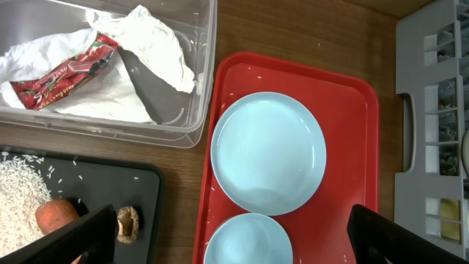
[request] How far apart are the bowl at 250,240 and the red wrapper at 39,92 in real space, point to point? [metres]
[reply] 0.331 metres.
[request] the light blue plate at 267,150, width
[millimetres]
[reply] 182 millimetres.
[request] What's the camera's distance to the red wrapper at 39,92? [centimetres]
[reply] 27.7 centimetres.
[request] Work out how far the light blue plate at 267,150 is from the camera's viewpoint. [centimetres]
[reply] 37.4 centimetres.
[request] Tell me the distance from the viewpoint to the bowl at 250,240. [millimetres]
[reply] 343 millimetres.
